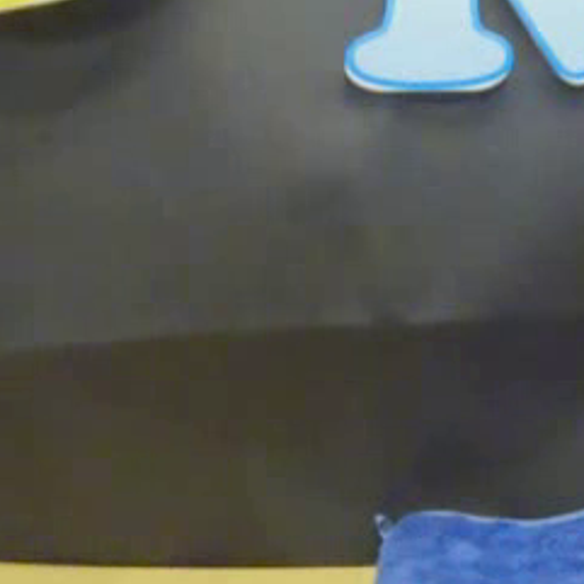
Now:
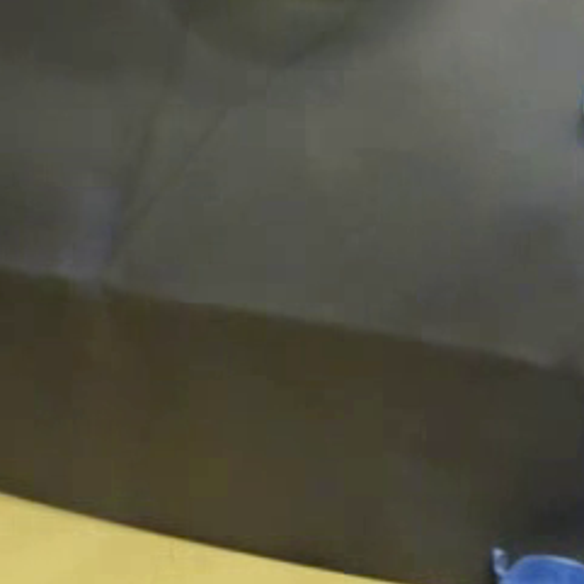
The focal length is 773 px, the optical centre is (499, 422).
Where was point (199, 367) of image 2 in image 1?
[57, 403]
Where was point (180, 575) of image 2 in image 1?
out of view
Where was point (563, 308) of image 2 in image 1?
[373, 267]
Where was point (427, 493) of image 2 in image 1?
[295, 474]
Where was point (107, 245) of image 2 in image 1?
out of view
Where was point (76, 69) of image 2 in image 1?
out of view
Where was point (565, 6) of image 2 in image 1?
out of view
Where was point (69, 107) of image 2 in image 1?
out of view
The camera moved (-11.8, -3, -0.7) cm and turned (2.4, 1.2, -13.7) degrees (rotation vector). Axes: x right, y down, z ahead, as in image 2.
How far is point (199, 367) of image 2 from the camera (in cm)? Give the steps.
Same point in image 1: (57, 403)
Lens distortion: too large to triangulate
Estimated depth ≈ 50.9 cm
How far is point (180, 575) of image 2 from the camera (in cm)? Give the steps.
Same point in image 1: out of view, so can't triangulate
Estimated depth ≈ 46.6 cm
